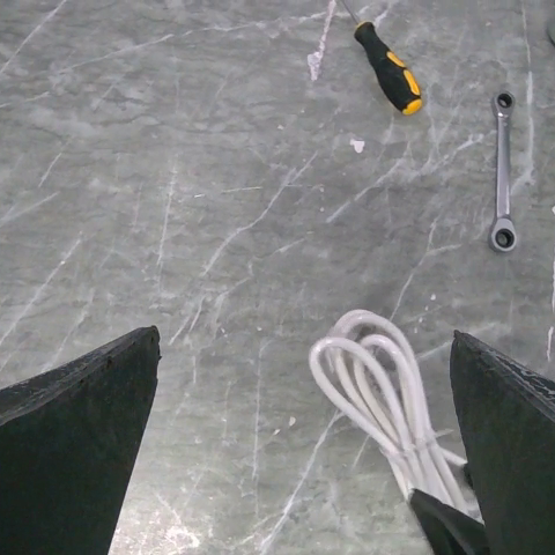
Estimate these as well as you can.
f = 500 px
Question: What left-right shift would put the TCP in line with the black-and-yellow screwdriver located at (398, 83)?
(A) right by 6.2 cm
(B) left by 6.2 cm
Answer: (A) right by 6.2 cm

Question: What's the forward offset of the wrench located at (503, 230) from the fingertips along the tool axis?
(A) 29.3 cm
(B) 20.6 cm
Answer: (B) 20.6 cm

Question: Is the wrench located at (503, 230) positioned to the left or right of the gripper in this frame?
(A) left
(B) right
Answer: (B) right

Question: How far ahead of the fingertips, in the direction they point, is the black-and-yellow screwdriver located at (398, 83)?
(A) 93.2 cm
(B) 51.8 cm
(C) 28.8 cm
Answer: (C) 28.8 cm

